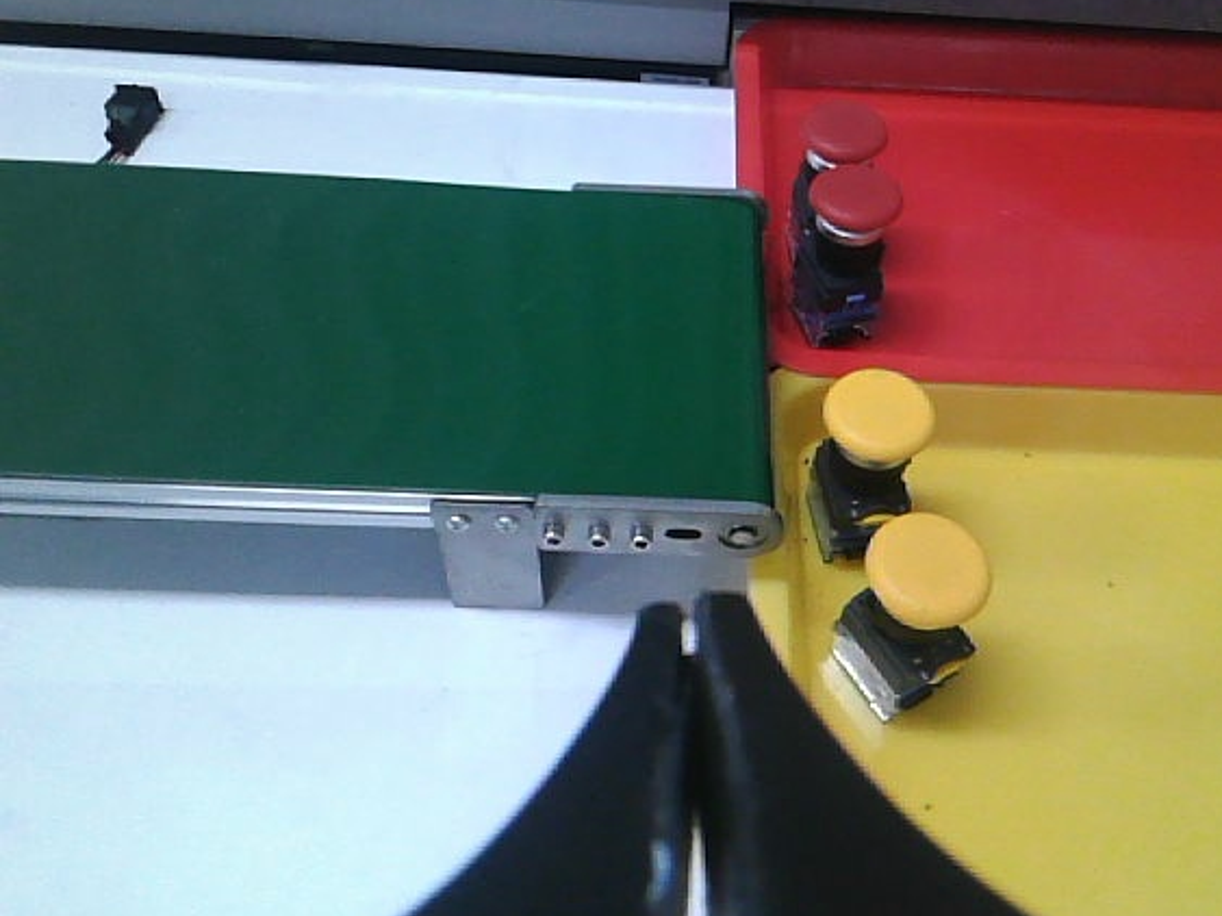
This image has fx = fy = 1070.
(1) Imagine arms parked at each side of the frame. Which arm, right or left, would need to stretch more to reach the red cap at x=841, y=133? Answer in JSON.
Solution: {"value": "left"}
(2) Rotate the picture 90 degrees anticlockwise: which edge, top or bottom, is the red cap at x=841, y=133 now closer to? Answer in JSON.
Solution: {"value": "top"}
